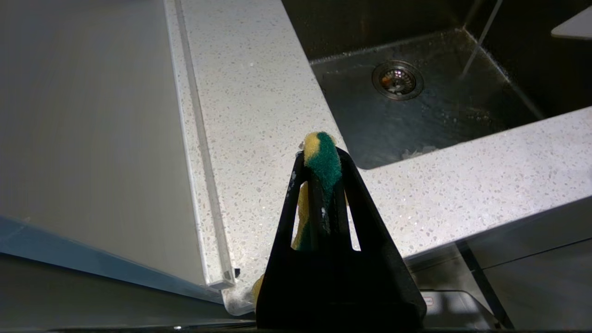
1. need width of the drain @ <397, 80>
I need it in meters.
It measures about 0.119 m.
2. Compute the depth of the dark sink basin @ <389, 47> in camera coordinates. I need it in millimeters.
Depth: 732 mm.
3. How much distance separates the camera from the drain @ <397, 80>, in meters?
I'd estimate 0.698 m.
